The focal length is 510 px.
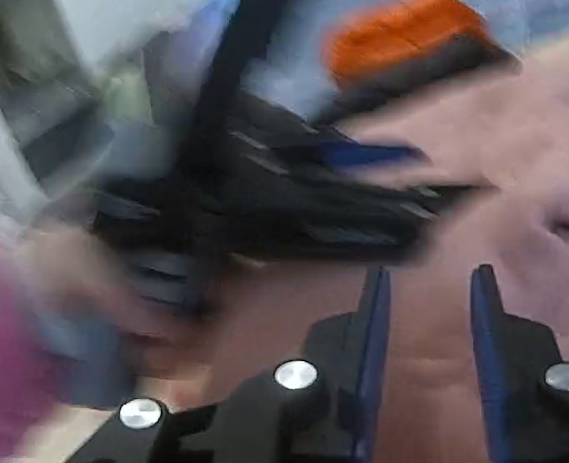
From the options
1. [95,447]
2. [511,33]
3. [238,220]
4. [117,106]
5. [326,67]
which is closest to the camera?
[95,447]

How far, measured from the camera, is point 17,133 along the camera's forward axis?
343.2cm

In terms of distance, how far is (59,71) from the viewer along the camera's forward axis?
3603 mm

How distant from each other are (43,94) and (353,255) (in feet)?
13.047

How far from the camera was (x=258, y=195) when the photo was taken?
0.181 m

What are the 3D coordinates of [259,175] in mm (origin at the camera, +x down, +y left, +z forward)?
(-19, 9, 183)

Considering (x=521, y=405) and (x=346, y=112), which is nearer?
(x=521, y=405)

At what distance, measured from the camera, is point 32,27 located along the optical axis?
3520 millimetres

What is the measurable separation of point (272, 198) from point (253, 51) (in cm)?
5.1

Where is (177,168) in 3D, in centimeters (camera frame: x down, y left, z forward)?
(-2.0, 3.7, 17.3)

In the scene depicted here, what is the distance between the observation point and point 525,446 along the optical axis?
0.220 ft

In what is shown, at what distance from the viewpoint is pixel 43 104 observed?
3530 millimetres

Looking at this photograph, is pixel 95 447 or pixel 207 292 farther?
pixel 207 292

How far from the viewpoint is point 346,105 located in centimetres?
59.4

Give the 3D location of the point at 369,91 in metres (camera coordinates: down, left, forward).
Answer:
(-0.165, -0.098, 0.585)

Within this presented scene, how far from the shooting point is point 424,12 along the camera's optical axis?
0.679 meters

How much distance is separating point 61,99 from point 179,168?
3.819m

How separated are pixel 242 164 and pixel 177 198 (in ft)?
0.085

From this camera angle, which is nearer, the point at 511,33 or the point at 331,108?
the point at 331,108

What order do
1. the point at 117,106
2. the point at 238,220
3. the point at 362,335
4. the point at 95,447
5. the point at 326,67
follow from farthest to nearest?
the point at 117,106
the point at 326,67
the point at 238,220
the point at 362,335
the point at 95,447

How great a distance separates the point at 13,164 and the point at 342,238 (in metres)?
3.519

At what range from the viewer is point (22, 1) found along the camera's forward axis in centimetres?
339.3

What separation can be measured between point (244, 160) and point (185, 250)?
0.127 ft
